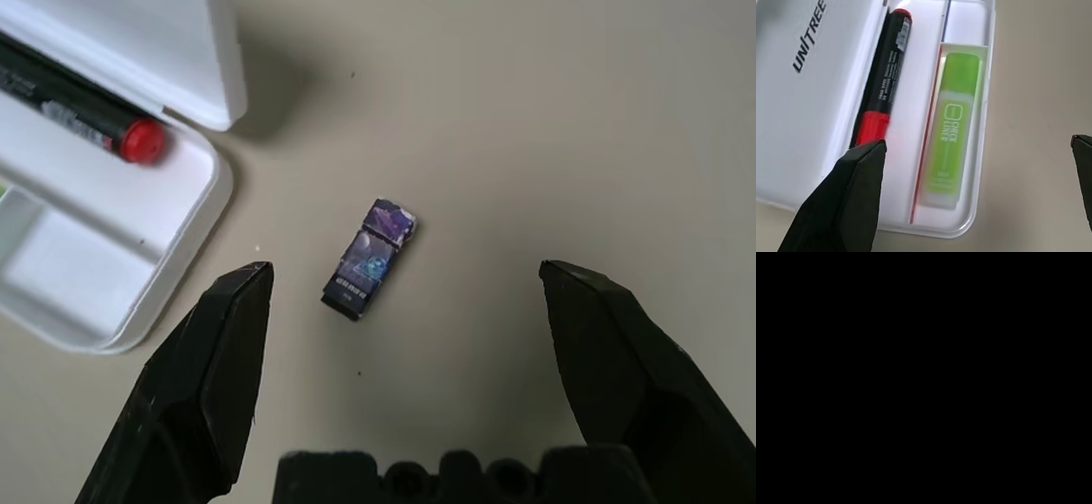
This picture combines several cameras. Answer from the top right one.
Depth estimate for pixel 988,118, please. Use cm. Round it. ~23 cm
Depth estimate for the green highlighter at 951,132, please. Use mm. ~215 mm
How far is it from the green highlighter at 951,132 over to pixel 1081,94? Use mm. ~103 mm
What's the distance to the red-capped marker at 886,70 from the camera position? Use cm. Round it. ~24 cm
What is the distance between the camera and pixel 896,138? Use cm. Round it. ~23 cm
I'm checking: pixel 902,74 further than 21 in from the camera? No
